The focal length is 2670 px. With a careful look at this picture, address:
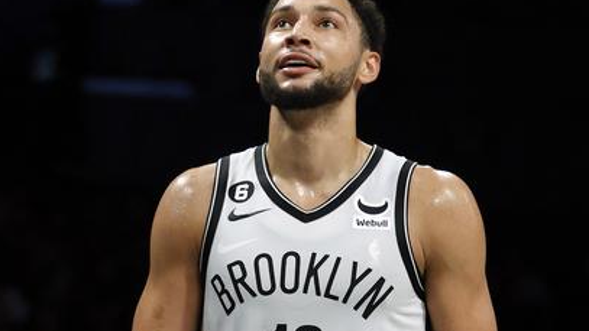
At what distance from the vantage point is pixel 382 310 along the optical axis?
21.8ft

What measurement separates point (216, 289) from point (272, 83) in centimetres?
57

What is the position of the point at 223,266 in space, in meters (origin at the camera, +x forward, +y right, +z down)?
(6.74, -0.18, 0.26)

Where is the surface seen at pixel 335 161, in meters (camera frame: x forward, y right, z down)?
(7.04, 0.11, -0.01)

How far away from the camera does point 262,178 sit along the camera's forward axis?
702cm

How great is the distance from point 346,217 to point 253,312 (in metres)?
0.36

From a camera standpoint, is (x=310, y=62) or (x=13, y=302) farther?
(x=13, y=302)

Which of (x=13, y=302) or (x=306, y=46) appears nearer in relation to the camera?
(x=306, y=46)

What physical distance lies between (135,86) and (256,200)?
18.9 metres

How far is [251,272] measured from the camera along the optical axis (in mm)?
6683

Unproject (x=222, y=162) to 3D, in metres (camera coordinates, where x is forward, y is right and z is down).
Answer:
(7.14, -0.19, -0.01)

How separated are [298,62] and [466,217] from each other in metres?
0.61

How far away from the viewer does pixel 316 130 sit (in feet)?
23.0

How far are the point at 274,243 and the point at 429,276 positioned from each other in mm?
400

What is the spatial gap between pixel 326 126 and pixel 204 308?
59 centimetres

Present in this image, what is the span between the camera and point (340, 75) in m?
7.00

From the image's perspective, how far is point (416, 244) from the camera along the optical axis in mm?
6710

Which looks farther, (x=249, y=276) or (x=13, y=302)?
(x=13, y=302)

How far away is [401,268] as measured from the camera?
667cm

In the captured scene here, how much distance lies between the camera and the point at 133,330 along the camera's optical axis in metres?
6.87

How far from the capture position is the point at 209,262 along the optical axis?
22.3 feet
